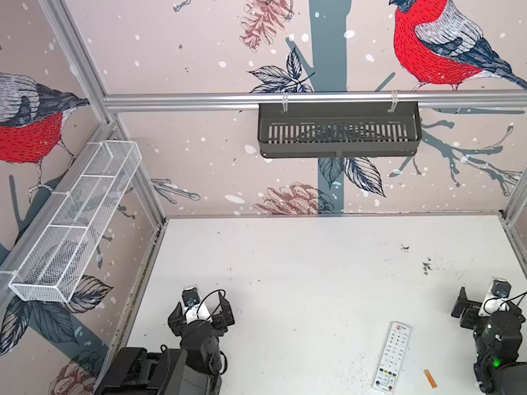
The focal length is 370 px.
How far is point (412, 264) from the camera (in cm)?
111.6
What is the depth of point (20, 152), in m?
0.73
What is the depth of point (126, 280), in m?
1.14
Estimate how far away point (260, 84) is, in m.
0.97
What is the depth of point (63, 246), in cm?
76.1
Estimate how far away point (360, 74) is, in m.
0.94
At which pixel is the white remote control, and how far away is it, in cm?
(387, 377), 87.0 cm
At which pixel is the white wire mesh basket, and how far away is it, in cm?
(55, 265), 72.8 cm
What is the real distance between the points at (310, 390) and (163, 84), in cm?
85.1
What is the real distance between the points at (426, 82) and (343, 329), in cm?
68.4
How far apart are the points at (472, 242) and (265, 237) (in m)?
0.67
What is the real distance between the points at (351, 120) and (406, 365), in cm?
66.0
